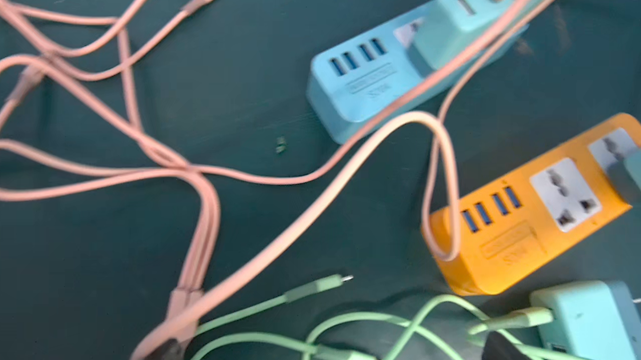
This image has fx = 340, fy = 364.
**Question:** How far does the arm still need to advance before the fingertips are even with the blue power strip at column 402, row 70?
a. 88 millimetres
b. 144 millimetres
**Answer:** b.

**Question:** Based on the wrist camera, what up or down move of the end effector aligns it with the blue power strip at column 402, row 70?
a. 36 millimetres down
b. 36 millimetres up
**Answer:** b.

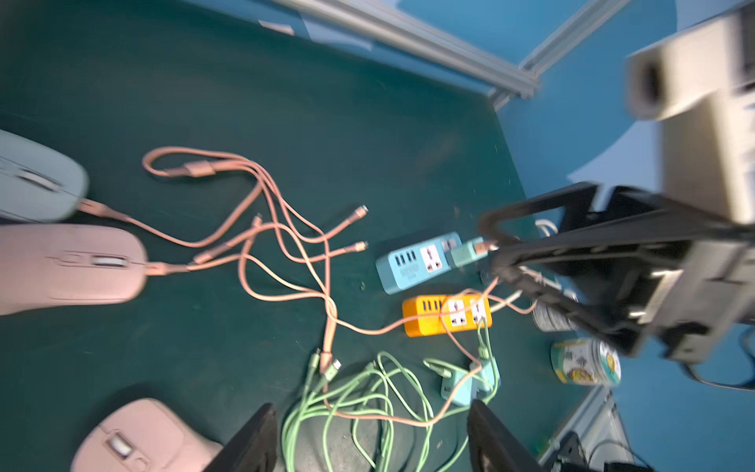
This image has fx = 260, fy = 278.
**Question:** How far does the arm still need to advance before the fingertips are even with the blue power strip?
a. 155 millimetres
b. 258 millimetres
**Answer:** b.

